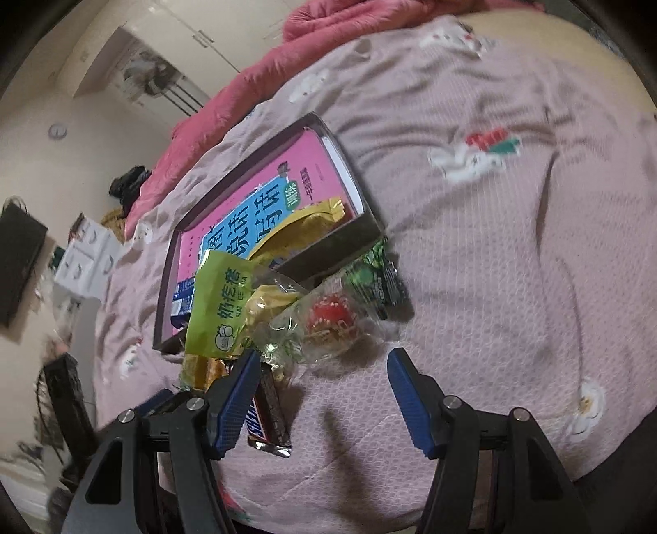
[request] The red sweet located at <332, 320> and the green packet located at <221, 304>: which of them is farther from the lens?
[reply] green packet
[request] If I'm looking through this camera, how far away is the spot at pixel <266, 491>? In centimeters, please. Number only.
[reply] 14.1
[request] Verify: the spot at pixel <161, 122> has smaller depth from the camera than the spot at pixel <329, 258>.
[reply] No.
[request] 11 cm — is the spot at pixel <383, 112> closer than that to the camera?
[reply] No.
